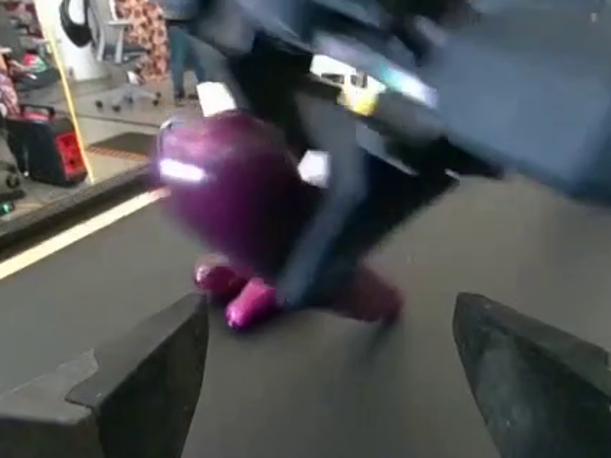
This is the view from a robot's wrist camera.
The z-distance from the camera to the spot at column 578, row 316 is 0.238 metres.
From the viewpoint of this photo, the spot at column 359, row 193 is 0.129 metres away.
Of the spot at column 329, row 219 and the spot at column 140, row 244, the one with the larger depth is the spot at column 140, row 244.
